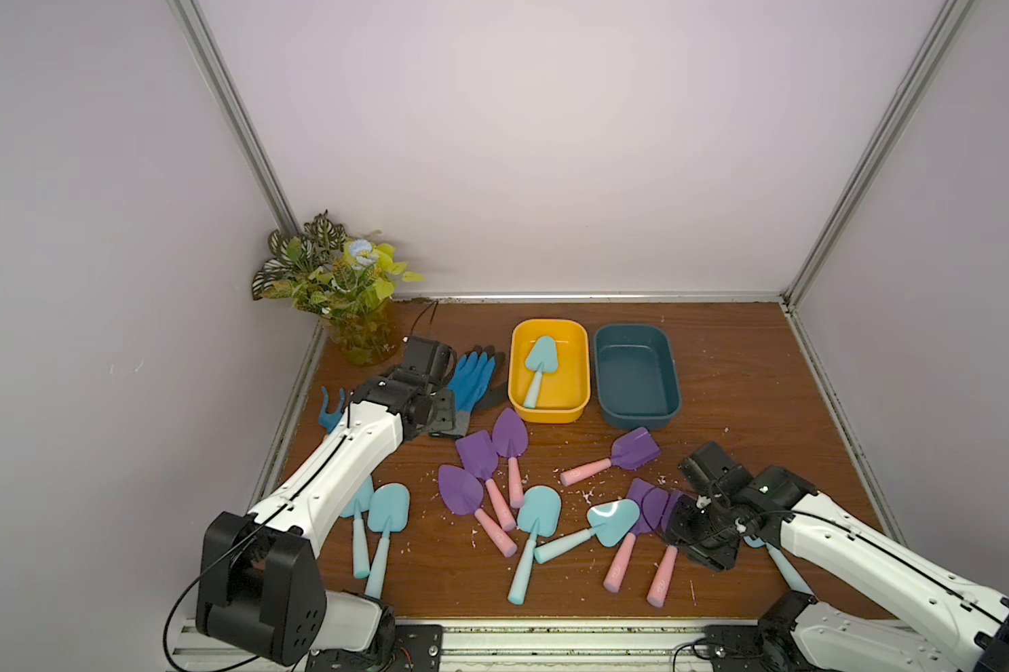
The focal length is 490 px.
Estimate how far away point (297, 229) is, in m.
1.09
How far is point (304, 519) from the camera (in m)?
0.44
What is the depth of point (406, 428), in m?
0.60
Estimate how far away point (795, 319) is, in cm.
124.5
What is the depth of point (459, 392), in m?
1.05
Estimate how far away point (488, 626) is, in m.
0.79
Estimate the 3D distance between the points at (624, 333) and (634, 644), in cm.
58.2
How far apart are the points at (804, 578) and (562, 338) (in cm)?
63.3
